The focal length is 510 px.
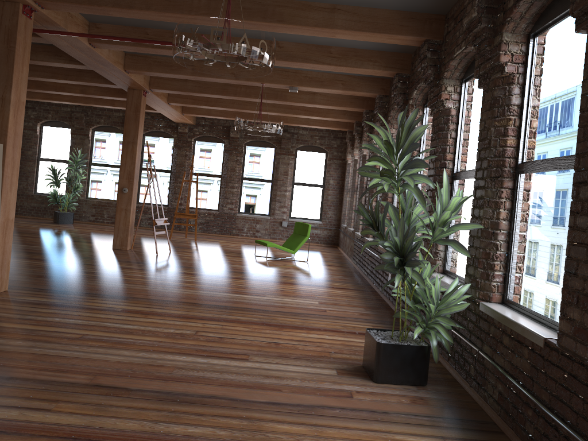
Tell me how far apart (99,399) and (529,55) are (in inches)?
147

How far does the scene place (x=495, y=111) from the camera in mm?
3884

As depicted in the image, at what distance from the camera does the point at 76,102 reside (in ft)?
41.5

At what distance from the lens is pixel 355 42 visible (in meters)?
6.58

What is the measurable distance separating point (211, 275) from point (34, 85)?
21.7ft

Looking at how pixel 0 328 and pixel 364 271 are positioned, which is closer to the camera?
pixel 0 328

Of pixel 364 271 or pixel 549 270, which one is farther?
pixel 364 271

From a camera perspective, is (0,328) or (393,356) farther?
(0,328)

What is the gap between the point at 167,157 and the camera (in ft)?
48.4

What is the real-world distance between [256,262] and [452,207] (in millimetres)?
6550

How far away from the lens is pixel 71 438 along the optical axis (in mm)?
2587

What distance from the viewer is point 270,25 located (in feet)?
17.8

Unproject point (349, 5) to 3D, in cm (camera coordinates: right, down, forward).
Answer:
(58, -201, 535)

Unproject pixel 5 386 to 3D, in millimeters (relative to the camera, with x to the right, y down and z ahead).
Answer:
(-1776, 1168, 3132)

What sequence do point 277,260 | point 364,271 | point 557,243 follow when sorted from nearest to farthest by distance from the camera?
point 557,243, point 364,271, point 277,260

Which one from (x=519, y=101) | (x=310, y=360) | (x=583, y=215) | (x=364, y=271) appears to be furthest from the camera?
(x=364, y=271)

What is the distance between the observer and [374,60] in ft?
22.4

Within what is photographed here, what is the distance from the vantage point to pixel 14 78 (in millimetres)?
5343

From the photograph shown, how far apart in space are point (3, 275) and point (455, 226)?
472 cm

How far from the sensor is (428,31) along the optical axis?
5356 millimetres

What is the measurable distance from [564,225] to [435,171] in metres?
2.35

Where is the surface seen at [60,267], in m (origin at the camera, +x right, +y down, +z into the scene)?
(-3.36, 1.01, 7.31)

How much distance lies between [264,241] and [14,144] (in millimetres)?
5699
